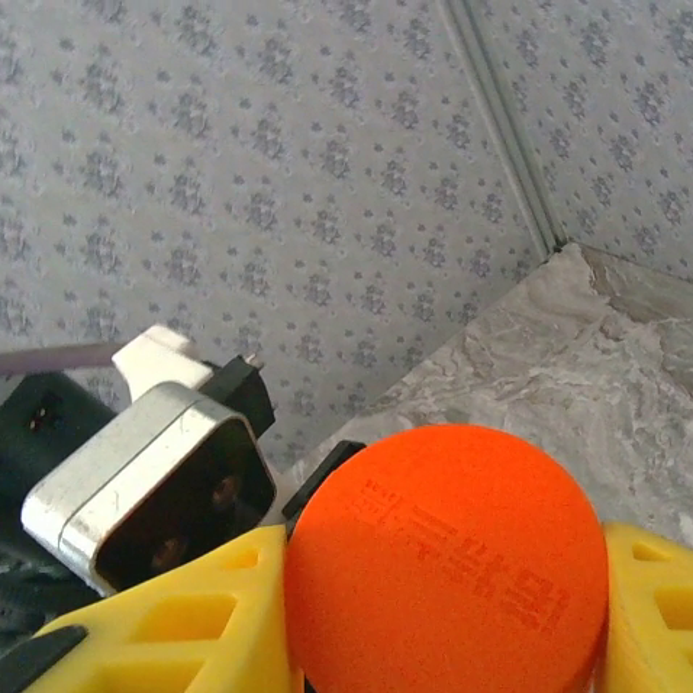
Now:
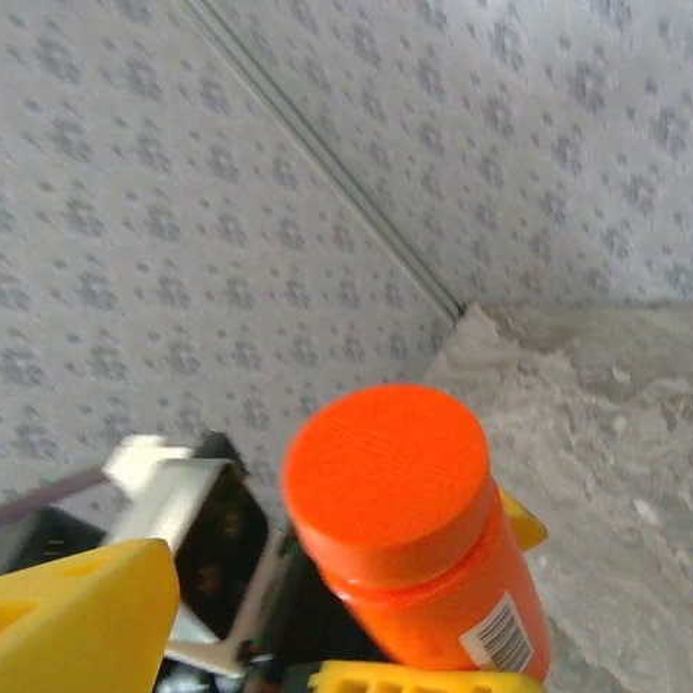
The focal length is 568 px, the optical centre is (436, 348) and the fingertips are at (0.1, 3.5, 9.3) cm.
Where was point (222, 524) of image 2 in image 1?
[211, 490]
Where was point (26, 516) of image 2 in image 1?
[19, 377]
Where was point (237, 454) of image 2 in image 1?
[264, 392]
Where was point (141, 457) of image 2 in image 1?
[154, 360]
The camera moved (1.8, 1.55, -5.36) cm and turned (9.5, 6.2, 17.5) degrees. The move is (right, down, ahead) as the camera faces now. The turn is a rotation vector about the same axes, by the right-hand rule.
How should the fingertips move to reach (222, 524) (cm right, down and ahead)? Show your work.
In image 1: (211, 490)
Lens distortion: small
With the camera's turn undone = (211, 490) rotated by (-9.5, -6.2, -17.5) degrees = (194, 684)
Parallax in y = 684 - 524 = 160 px
Pixels from centre = 684 - 348 = 336 px
Depth = (focal length * move down - pixels from centre * move ahead) / parallax = (568 * 1.55 - 336 * (-5.36)) / 160 = (880.4 - (-1800.96)) / 160 = 2681.36 / 160 = 16.8 cm
Right of the camera = (x - centre x) * depth / focal length = (222 - 436) * 16.8 / 568 = -6.3 cm
Down from the camera = (y - centre y) * depth / focal length = (524 - 348) * 16.8 / 568 = 5.2 cm
Offset = (right, down, depth) - fingertips = (-6.3, 5.2, 16.8) - (0.1, 3.5, 9.3) = (-6.4, 1.7, 7.5) cm
Between the fingers? no
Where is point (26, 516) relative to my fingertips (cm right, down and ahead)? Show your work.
In image 1: (19, 377)
Lens distortion: small
With the camera's turn undone = (19, 377) rotated by (-9.5, -6.2, -17.5) degrees = (-57, 633)
Parallax in y = 633 - 516 = 117 px
Pixels from centre = 633 - 348 = 285 px
Depth = (focal length * move down - pixels from centre * move ahead) / parallax = (568 * 1.55 - 285 * (-5.36)) / 117 = (880.4 - (-1527.6)) / 117 = 2408 / 117 = 20.6 cm
Right of the camera ~ -15.1 cm
Down from the camera ~ 6.2 cm
Offset = (right, down, depth) - fingertips = (-15.1, 6.2, 20.6) - (0.1, 3.5, 9.3) = (-15.2, 2.7, 11.3) cm
Between the fingers? no
